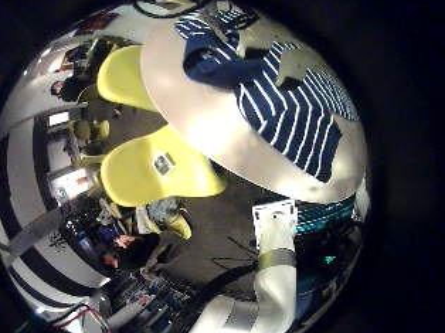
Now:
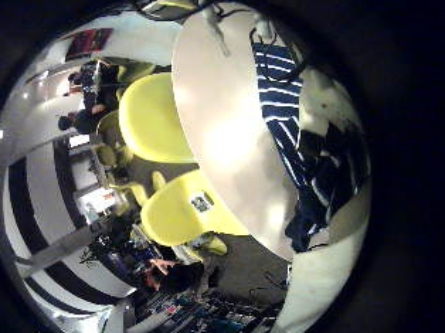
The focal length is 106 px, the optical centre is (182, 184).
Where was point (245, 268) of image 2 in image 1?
[214, 251]
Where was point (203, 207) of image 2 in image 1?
[165, 168]
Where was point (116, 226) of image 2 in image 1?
[85, 205]
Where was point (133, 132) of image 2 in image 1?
[106, 79]
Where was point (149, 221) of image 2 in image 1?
[107, 178]
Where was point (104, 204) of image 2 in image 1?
[76, 190]
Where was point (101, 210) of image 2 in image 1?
[73, 195]
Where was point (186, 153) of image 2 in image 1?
[146, 99]
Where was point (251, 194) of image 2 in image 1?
[181, 95]
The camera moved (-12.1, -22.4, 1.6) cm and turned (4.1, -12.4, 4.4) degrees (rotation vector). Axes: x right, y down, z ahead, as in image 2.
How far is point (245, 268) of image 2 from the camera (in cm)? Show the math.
In image 1: (214, 251)
Lens distortion: too large to triangulate
Depth by eye ≈ 122.3 cm
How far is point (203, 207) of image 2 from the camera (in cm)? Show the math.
In image 1: (165, 168)
Lens distortion: small
Corrected for the turn = (165, 168) rotated by (-4.1, 12.4, -4.4) degrees = (187, 176)
Parallax in y = 176 − 207 = -31 px
Pixels from centre = 176 − 184 = -8 px
Depth = (focal length × move down − pixels from centre × move ahead) ÷ parallax = (106 × (-22.4) − (-8) × 1.6) ÷ (-31) = (-2374.4 − (-12.8)) ÷ (-31) = -2361.6 ÷ (-31) = 76.2 cm
